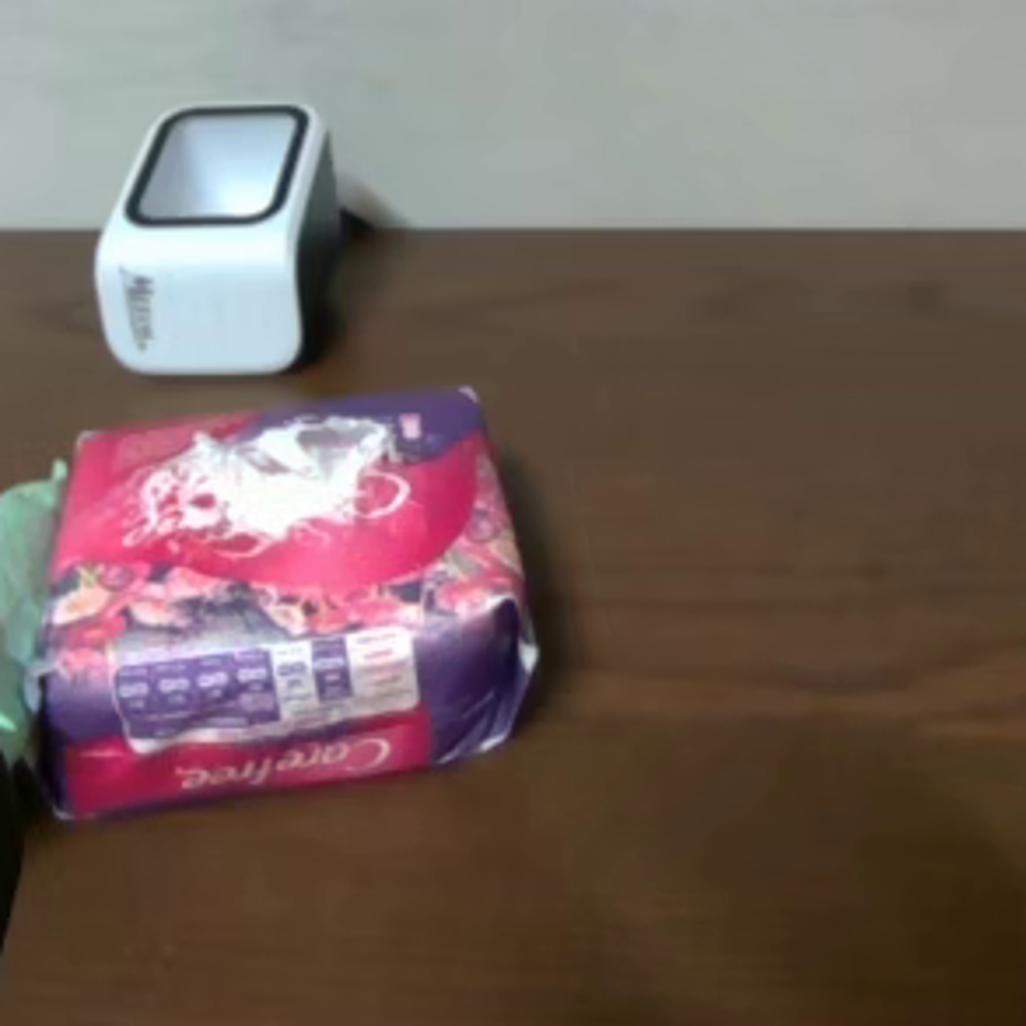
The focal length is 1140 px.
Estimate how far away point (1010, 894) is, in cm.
26.8
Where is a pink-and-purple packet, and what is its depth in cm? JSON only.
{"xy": [285, 632], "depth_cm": 28.2}
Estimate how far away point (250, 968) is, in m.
0.262
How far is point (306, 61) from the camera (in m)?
0.578
